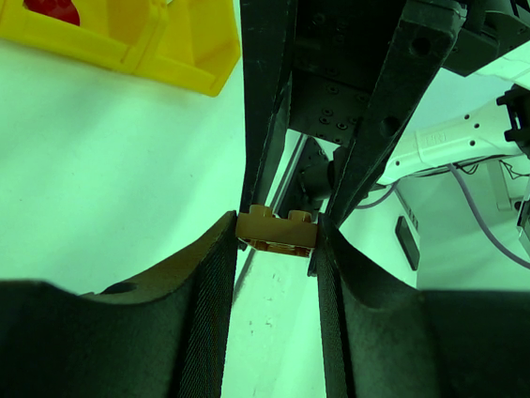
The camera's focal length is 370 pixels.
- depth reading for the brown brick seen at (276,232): 13.7 centimetres
